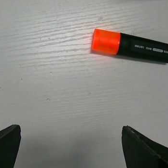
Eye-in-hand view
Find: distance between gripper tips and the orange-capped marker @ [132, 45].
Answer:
I estimate 14.6 cm.
